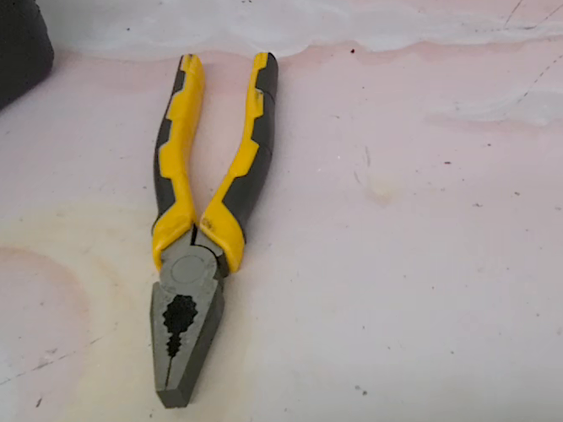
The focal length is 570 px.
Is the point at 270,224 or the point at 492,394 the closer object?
the point at 492,394

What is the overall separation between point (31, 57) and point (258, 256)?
0.173 metres

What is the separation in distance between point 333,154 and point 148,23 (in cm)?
16.8

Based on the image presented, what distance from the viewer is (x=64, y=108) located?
1.046 feet

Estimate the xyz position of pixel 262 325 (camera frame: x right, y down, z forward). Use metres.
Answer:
(-0.005, 0.040, 0.217)

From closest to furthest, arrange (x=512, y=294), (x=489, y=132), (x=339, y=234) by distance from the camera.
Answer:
(x=512, y=294)
(x=339, y=234)
(x=489, y=132)

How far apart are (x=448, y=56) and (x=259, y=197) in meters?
0.147

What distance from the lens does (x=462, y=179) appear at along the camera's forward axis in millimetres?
255

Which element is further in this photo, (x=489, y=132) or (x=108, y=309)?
(x=489, y=132)

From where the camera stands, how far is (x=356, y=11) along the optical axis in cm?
36.2

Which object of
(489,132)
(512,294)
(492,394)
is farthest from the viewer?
(489,132)

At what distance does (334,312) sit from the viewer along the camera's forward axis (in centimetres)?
21.7

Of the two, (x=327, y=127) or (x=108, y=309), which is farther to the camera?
(x=327, y=127)

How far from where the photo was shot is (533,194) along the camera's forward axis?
24.5cm

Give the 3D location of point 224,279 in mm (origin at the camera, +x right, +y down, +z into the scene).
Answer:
(-21, 25, 232)

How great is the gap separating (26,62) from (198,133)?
10.2 centimetres

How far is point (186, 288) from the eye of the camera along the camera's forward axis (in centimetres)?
21.5

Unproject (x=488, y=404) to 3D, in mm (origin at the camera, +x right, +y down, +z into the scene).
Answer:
(71, 61, 185)

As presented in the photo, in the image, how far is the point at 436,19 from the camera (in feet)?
1.137

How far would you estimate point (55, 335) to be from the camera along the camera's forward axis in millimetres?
224

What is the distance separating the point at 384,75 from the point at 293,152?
0.077 metres

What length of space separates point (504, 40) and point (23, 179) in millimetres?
268

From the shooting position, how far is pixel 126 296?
232 mm
